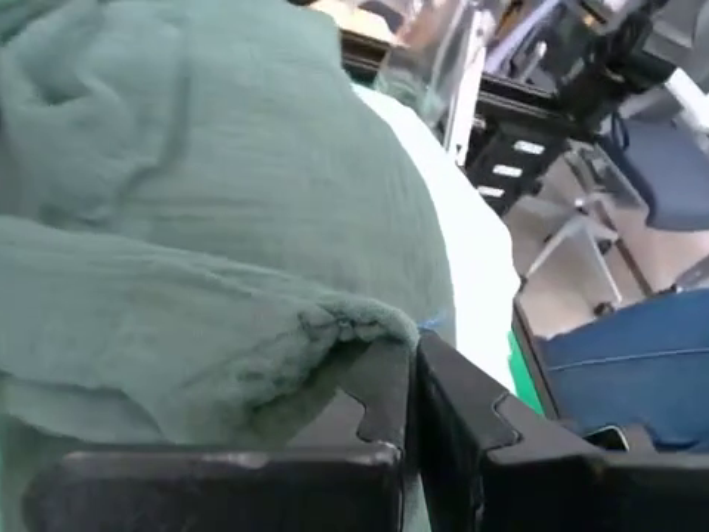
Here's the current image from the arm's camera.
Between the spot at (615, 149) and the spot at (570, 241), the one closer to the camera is the spot at (615, 149).
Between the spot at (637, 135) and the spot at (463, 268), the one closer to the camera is the spot at (463, 268).
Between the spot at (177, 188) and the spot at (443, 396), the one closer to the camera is the spot at (443, 396).
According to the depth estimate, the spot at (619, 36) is 23.1 inches from the camera.
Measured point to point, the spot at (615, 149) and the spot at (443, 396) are 61.8 inches apart.
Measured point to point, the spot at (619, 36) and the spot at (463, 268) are 20.6 inches apart.
